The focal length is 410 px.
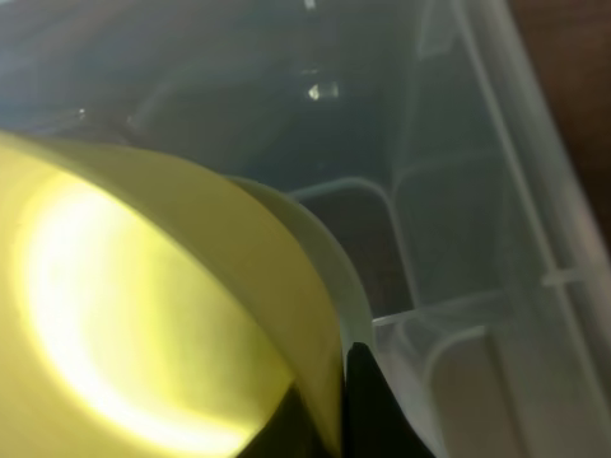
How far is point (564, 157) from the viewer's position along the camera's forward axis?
187 millimetres

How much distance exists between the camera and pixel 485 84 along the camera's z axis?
204 millimetres

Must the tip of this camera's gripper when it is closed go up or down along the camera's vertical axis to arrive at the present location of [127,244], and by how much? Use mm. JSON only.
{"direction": "up", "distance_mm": 30}

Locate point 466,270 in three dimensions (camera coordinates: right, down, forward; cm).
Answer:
(7.4, 1.9, 18.4)

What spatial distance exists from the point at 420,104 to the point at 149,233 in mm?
153

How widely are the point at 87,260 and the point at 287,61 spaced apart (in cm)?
16.0

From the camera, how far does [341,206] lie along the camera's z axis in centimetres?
20.3

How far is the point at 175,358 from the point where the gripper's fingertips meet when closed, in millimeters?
48

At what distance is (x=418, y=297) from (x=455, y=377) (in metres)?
0.038

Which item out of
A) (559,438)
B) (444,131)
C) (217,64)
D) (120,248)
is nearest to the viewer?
(120,248)

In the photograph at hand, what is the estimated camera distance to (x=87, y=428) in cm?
12.0

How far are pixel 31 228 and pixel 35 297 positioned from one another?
1.9cm

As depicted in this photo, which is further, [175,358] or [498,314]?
[498,314]

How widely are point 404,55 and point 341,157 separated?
0.066m

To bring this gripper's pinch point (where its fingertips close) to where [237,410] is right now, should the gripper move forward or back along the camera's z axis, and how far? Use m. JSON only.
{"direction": "forward", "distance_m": 0.020}

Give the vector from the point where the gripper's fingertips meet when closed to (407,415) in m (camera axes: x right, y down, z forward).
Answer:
(0.037, 0.045, 0.079)

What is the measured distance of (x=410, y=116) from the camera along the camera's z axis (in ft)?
0.682

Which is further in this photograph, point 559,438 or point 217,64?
point 217,64

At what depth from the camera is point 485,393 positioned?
0.171 meters

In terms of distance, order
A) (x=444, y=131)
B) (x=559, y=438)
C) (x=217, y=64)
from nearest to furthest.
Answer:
(x=559, y=438), (x=444, y=131), (x=217, y=64)

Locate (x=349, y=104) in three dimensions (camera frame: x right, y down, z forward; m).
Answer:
(0.024, -0.066, 0.216)

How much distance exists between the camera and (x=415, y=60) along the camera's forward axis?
0.215 meters

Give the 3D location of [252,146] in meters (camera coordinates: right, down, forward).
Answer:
(-0.027, -0.044, 0.221)

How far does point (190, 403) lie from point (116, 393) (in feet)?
0.071

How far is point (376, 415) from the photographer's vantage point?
0.064 meters

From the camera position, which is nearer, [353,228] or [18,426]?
[18,426]

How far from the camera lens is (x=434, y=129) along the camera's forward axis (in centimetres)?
20.4
